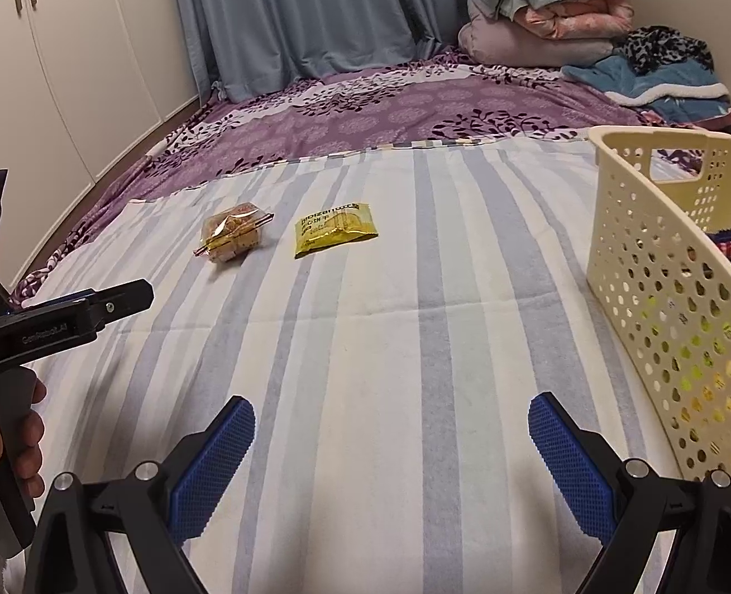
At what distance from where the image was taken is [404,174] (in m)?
0.38

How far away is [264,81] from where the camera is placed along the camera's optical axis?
1.21 meters

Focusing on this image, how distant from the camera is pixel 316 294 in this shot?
0.26 meters

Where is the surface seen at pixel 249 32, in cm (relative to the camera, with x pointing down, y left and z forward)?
(-109.5, 50.7, 106.0)

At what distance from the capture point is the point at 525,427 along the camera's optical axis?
0.15m

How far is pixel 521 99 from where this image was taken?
0.73m

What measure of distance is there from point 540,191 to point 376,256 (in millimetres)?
181

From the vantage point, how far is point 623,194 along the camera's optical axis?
5.03 inches

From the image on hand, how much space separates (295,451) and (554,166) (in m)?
0.40

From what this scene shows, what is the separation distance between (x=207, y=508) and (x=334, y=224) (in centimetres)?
25.8

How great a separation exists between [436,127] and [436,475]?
679mm

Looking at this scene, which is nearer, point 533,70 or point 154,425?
point 154,425

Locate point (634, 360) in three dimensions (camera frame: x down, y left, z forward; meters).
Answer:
(0.037, -0.154, 0.151)

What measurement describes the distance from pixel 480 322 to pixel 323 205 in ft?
0.74

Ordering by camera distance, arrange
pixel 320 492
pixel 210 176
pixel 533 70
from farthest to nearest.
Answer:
pixel 533 70
pixel 210 176
pixel 320 492

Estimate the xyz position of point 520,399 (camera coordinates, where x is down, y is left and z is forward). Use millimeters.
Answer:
(55, -81, 163)

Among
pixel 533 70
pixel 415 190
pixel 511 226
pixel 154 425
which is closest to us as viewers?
pixel 154 425

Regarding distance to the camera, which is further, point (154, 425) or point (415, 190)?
point (415, 190)

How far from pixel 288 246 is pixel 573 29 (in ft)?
4.00

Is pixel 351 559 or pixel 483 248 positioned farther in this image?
pixel 483 248

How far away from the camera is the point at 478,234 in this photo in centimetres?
26.5

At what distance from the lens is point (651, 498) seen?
0.04 meters

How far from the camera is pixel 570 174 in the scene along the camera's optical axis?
1.049 feet
